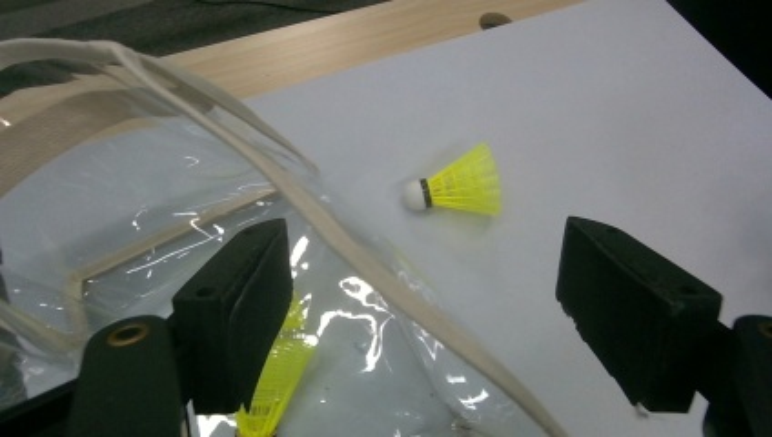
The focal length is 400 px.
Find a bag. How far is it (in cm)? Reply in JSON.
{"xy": [146, 168], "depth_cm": 33.3}
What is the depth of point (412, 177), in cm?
37.2
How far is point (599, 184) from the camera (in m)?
0.402
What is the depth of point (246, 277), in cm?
7.4
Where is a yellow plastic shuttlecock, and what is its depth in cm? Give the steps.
Pixel: (461, 188)
Opposite edges: (421, 179), (497, 179)
Size in pixels = 497 − 421 = 76 px
Real size ≈ 6.4 cm
Depth = focal length × real size ÷ size in pixels = 400 × 6.4 ÷ 76 = 33.7 cm
